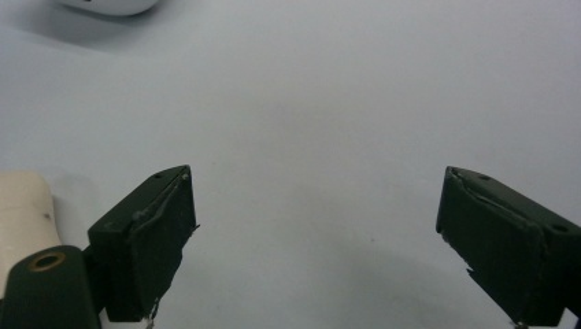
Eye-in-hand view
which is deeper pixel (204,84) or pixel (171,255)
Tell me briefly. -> That would be pixel (204,84).
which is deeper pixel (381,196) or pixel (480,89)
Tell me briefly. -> That would be pixel (480,89).
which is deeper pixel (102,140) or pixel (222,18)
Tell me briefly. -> That would be pixel (222,18).
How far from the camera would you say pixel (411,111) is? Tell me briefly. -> I'd say 18.6 centimetres.
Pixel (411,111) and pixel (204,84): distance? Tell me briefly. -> They're about 13.5 centimetres apart.
